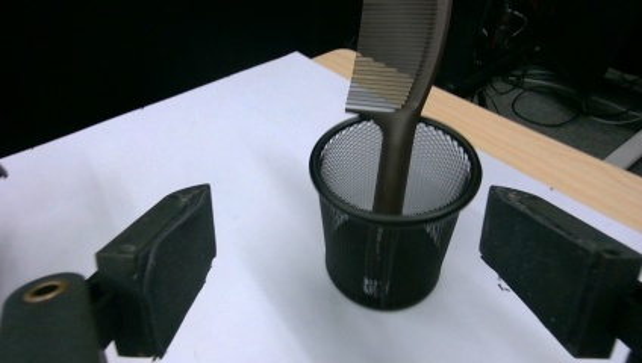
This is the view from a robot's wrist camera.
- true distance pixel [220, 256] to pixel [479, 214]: 0.211 m
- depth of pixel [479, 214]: 0.268 m
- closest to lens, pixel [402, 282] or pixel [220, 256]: Pixel [402, 282]
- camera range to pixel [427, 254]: 0.181 m
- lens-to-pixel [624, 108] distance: 1.362 m
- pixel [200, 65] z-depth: 0.756 m
